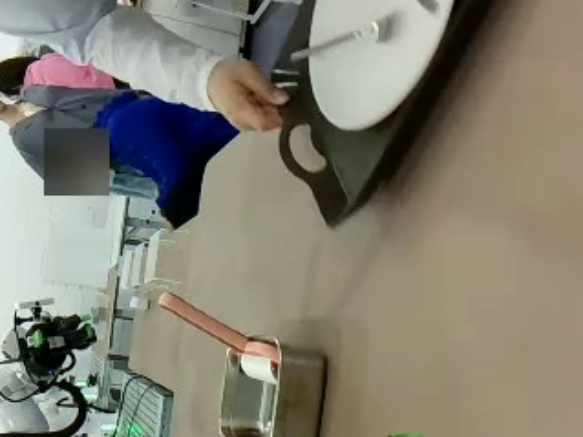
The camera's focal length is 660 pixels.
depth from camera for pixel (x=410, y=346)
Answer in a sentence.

From the viewpoint of this photo, pixel (x=410, y=346) is 54.0 cm away.

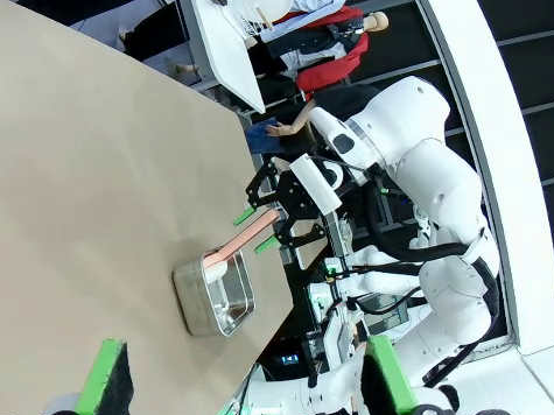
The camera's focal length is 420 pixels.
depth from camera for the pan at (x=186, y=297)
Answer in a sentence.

From the viewpoint of this photo, the pan at (x=186, y=297) is 57.5 cm away.

